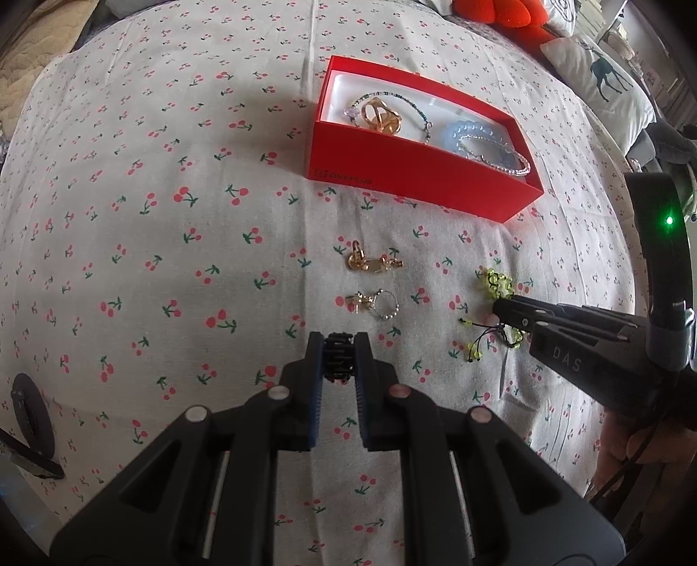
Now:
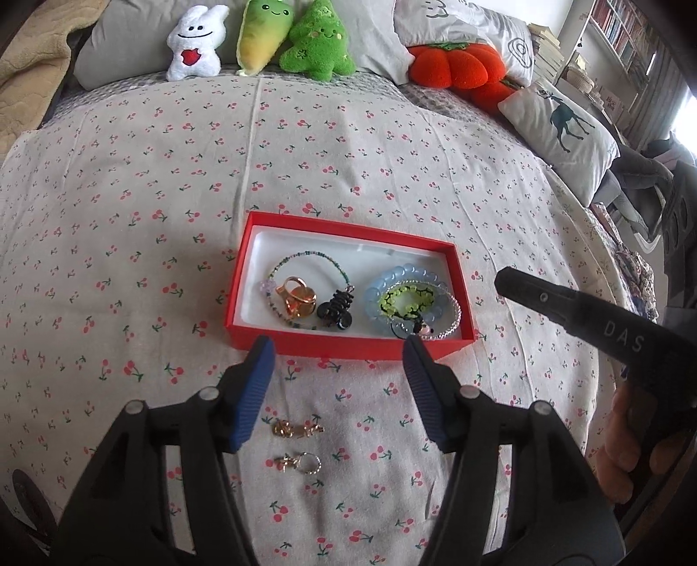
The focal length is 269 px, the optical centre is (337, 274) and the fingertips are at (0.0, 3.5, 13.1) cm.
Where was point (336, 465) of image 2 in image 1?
[415, 309]
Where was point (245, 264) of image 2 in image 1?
[327, 92]
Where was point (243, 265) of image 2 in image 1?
[326, 92]
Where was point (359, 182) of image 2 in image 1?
[419, 69]
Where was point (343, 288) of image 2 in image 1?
[421, 125]
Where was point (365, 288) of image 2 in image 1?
[442, 129]
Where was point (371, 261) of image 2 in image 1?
[442, 116]
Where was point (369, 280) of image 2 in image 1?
[444, 125]
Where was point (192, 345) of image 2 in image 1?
[259, 170]
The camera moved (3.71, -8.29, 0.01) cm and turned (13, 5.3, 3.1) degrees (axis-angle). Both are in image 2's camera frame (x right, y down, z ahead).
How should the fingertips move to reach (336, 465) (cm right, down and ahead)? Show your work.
Match in image 1: (415, 309)
Lens distortion: too large to triangulate
Estimated depth ≈ 16.0 cm
Right of the camera ≈ -0.1 cm
Down from the camera ≈ 14.0 cm
From the fingertips = (right, down, depth) - fingertips = (-0.1, 14.0, 16.0) - (0.0, 3.5, 13.1) = (-0.1, 10.5, 2.9) cm
Is that point where the fingertips would close? no
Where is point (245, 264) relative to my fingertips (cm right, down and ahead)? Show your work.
Match in image 1: (327, 92)
Lens distortion: too large to triangulate
Estimated depth ≈ 18.3 cm
Right of the camera ≈ -6.5 cm
Down from the camera ≈ -0.7 cm
From the fingertips = (right, down, depth) - fingertips = (-6.5, -0.7, 18.3) - (0.0, 3.5, 13.1) = (-6.5, -4.2, 5.2) cm
Is that point where the fingertips would close? no
